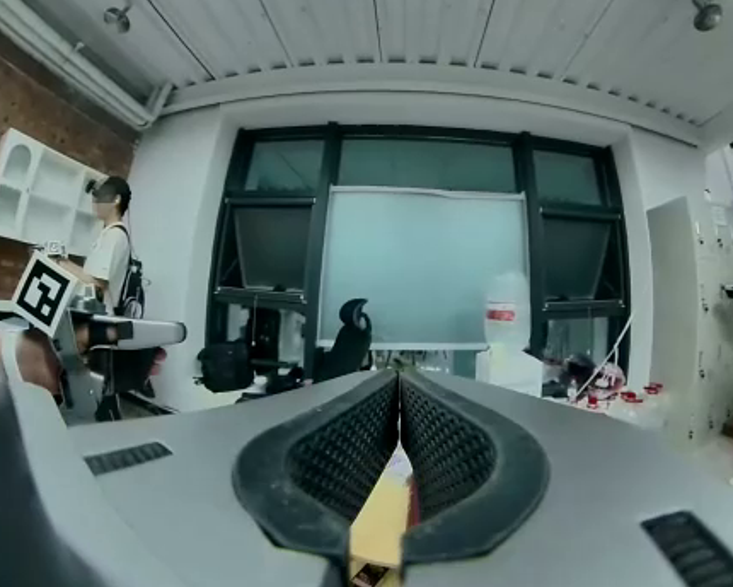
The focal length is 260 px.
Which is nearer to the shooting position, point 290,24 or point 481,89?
point 290,24

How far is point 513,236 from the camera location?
180.6 centimetres

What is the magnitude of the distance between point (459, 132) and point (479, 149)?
25.0 centimetres

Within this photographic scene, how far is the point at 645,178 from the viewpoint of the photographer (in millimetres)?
1257

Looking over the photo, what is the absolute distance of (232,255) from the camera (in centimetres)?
224.5

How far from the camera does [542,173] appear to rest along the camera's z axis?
180.9 cm

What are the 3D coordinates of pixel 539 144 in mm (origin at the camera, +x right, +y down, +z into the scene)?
(1517, -1281, 1720)

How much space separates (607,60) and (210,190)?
3.287 meters

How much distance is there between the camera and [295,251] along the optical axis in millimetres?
2144

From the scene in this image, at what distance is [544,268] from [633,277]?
85.5 centimetres

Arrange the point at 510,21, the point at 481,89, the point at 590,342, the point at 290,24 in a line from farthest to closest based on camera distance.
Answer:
the point at 590,342 → the point at 481,89 → the point at 290,24 → the point at 510,21

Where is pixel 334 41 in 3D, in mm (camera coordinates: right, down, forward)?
(-293, -1724, 1309)

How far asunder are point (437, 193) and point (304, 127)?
134.6 centimetres

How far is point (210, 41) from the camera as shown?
1282 mm

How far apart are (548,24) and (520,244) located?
1.618m

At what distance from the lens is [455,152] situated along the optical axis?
1.928 meters

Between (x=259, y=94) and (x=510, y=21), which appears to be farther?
(x=259, y=94)

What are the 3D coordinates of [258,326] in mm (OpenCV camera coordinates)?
(-908, 293, 2183)

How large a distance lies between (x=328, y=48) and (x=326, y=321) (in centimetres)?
205.4

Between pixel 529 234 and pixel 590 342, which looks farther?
pixel 590 342

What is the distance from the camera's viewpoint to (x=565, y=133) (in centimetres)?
155.5

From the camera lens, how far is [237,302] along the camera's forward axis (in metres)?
2.079

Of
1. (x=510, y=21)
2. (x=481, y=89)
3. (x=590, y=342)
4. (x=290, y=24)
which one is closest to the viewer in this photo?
(x=510, y=21)
